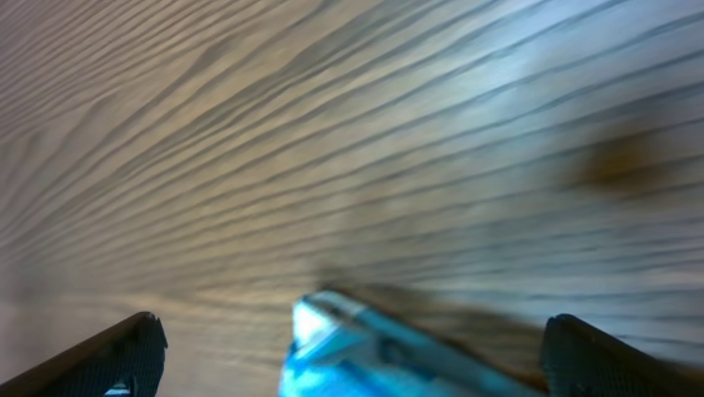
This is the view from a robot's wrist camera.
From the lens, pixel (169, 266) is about 23.7 cm away.
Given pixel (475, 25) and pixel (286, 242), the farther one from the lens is pixel (286, 242).
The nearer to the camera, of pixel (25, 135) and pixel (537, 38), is pixel (537, 38).
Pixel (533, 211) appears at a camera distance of 13.7 cm.
